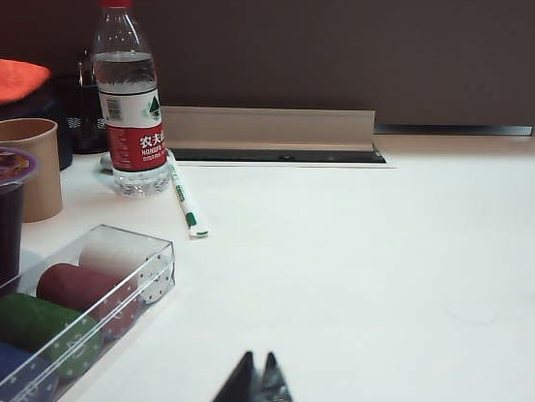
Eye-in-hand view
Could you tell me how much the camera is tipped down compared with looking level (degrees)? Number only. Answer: 27
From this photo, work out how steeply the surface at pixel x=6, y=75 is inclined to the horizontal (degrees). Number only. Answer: 37
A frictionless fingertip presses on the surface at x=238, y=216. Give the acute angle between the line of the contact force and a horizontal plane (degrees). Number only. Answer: 90
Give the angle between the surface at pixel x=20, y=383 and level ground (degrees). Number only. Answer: 88
